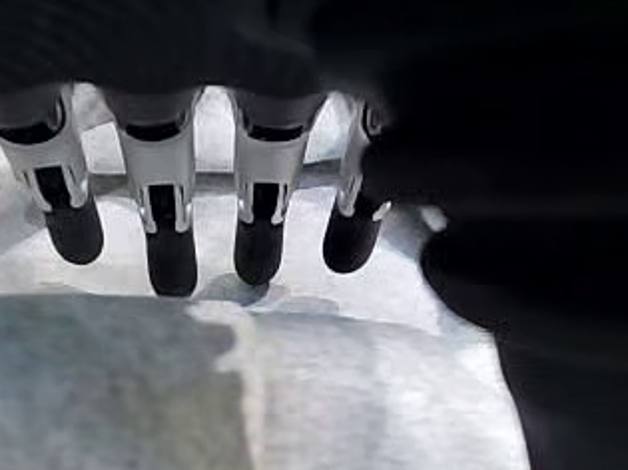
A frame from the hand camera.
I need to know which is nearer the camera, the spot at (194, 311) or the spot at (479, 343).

the spot at (194, 311)

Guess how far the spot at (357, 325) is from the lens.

11 cm

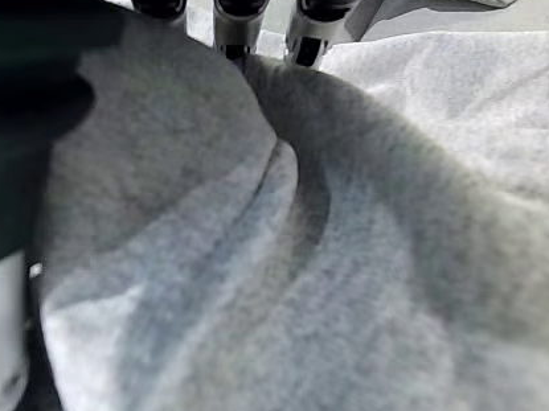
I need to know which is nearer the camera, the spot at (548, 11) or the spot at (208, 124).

the spot at (208, 124)

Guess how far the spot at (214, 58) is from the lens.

9 cm

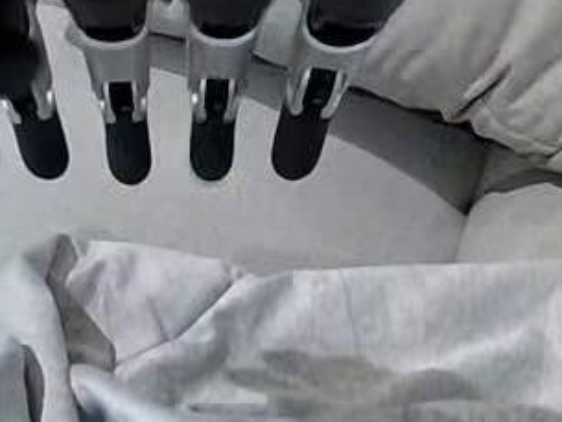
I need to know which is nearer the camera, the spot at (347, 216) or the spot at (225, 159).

the spot at (225, 159)

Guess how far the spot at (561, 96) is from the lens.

43 cm

